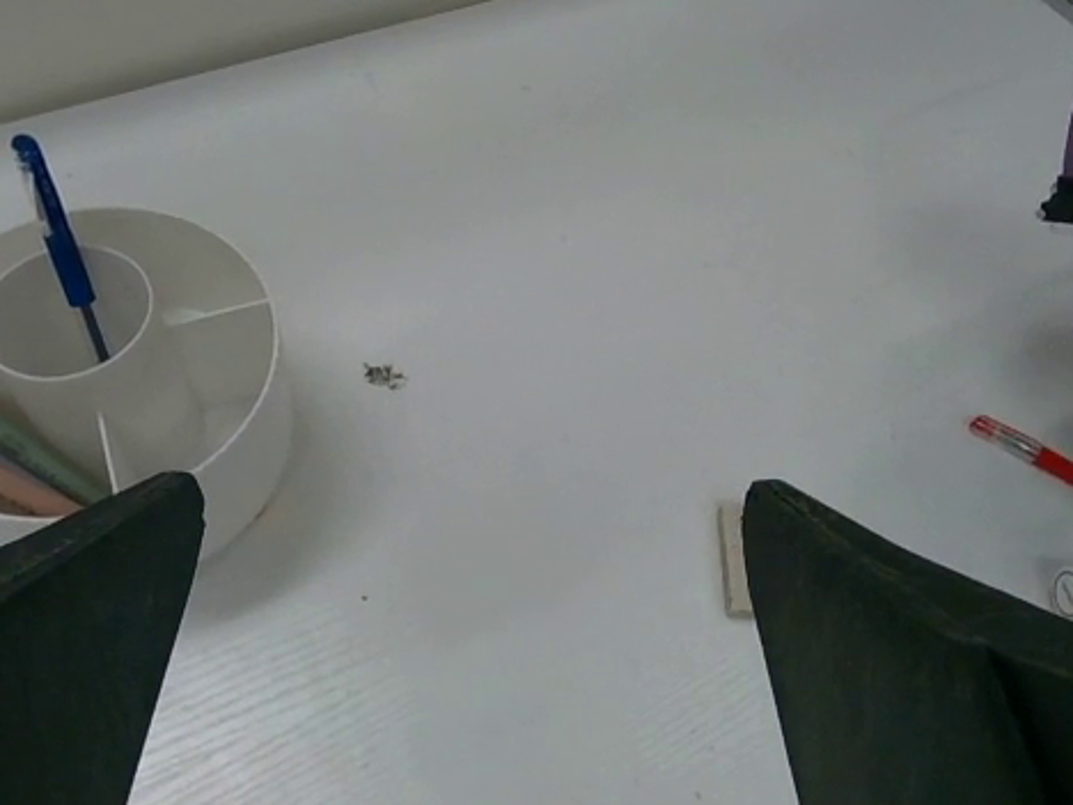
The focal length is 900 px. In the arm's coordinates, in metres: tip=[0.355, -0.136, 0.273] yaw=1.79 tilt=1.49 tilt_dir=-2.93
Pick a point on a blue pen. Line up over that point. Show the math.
Blue pen: pixel (63, 246)
Spot straight below the gripper: (429, 797)
Offset right in the picture ≈ -0.145 m
Offset up in the picture ≈ 0.158 m
Picture right, in the arm's axes = (cos(yaw), sin(yaw)) = (cos(1.79), sin(1.79)) = (-0.217, 0.976)
Picture up, in the arm's axes = (-sin(yaw), cos(yaw)) = (-0.976, -0.217)
Move = offset right · picture right + offset up · picture up = -0.145 · (-0.217, 0.976) + 0.158 · (-0.976, -0.217) = (-0.123, -0.176) m
New position = tip + move = (0.355, -0.136) + (-0.123, -0.176) = (0.232, -0.312) m
Length of the move = √((-0.123)² + (-0.176)²) = 0.215 m
Lined up to begin with (within 0.02 m)? 0.215 ≥ 0.02, so no
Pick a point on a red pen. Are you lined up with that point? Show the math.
Red pen: pixel (991, 430)
Spot straight below the gripper: (429, 797)
Offset right in the picture ≈ 0.289 m
Offset up in the picture ≈ 0.185 m
Picture right, in the arm's axes = (cos(yaw), sin(yaw)) = (cos(1.79), sin(1.79)) = (-0.217, 0.976)
Picture up, in the arm's axes = (-sin(yaw), cos(yaw)) = (-0.976, -0.217)
Move = offset right · picture right + offset up · picture up = 0.289 · (-0.217, 0.976) + 0.185 · (-0.976, -0.217) = (-0.243, 0.242) m
New position = tip + move = (0.355, -0.136) + (-0.243, 0.242) = (0.112, 0.106) m
Length of the move = √((-0.243)² + 0.242²) = 0.343 m
Lined up (within 0.02 m)? 0.343 ≥ 0.02, so no
